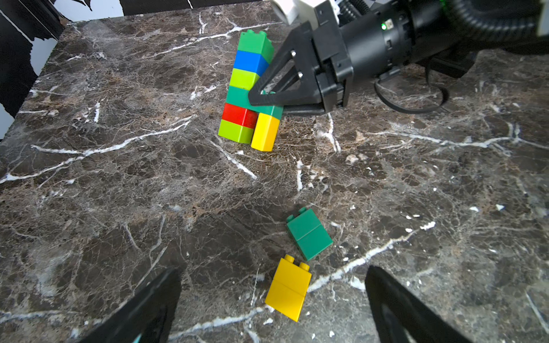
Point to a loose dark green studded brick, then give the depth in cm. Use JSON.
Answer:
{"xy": [308, 233], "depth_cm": 19.6}

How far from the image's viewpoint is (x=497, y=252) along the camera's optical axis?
0.640 ft

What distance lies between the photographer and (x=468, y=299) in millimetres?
180

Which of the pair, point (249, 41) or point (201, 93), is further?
point (201, 93)

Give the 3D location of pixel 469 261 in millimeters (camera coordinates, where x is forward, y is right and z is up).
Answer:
(193, 202, -90)

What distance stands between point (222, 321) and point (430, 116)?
0.349 meters

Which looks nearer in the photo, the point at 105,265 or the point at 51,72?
the point at 105,265

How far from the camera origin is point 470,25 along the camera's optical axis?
0.425 ft

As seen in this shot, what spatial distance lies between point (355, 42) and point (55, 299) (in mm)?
372

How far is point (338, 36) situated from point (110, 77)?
0.374 metres

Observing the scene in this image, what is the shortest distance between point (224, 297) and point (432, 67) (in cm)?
42.0

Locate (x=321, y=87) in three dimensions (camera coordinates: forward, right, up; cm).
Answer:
(17.7, 4.8, 6.8)

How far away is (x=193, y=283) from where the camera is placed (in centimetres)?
19.5

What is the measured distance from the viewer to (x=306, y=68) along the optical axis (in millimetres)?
179

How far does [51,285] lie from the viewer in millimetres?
199

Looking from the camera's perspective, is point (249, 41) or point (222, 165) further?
point (222, 165)

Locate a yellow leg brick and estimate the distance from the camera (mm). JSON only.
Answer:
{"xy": [265, 132], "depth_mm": 229}

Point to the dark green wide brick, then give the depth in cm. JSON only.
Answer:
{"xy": [238, 96], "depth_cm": 22.9}

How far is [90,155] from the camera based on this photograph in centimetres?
26.5

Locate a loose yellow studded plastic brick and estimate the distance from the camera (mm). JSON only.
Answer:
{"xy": [288, 288], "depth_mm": 176}

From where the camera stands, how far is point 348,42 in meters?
0.173
